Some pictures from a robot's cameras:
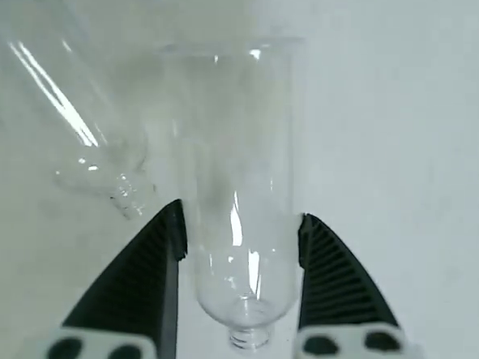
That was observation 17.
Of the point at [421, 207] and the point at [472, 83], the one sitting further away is the point at [421, 207].
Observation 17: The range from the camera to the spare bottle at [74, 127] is seventeen centimetres.
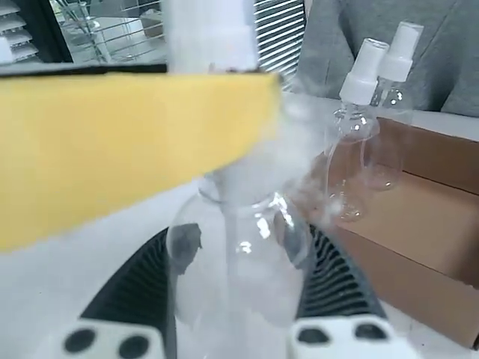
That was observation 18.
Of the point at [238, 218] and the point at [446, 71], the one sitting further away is the point at [446, 71].
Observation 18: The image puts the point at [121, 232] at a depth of thirty-three centimetres.
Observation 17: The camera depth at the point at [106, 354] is seven centimetres.
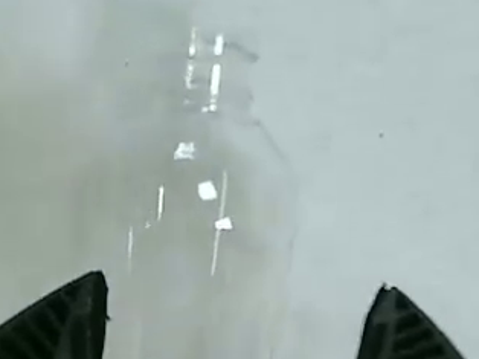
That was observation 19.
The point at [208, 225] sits sixteen centimetres from the camera.
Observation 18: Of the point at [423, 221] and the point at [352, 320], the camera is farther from the point at [423, 221].
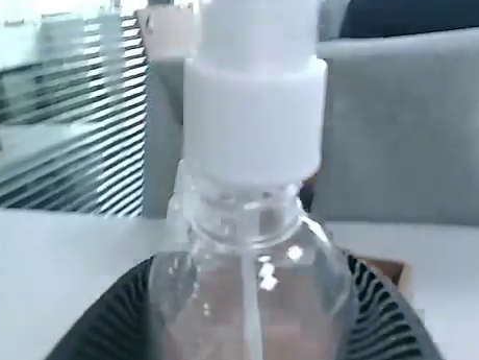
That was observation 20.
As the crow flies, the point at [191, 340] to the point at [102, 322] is two centimetres.
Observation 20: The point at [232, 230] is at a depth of nine centimetres.
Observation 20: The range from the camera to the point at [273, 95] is seven centimetres.
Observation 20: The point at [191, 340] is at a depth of nine centimetres.
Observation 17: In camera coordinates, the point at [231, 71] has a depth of fifteen centimetres.
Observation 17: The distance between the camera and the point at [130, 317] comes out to nine centimetres.
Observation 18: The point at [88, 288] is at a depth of twenty-eight centimetres.
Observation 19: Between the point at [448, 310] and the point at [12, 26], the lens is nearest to the point at [12, 26].
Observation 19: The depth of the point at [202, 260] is sixteen centimetres.
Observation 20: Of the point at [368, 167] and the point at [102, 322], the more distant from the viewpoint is the point at [368, 167].
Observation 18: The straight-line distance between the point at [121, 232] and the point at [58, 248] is six centimetres.
